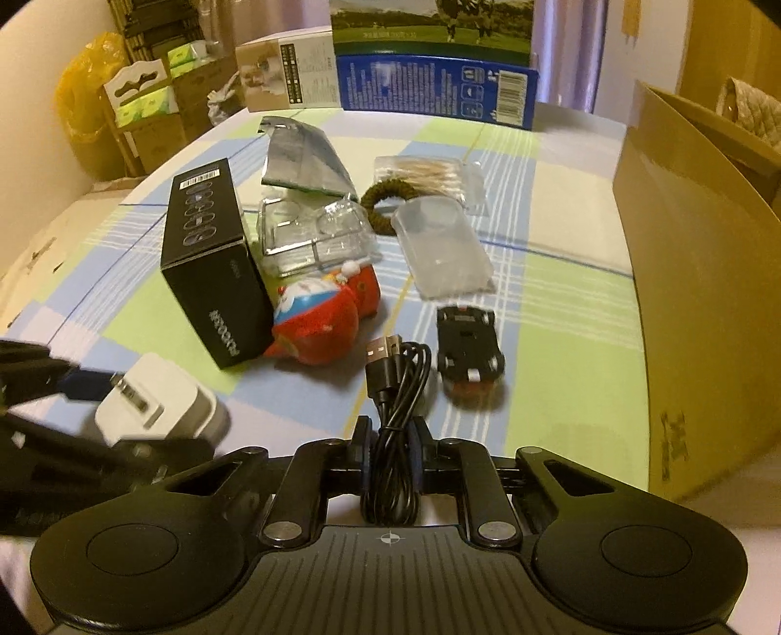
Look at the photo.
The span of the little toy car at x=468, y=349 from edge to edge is 3 centimeters.
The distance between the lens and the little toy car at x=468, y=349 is 18 centimeters.
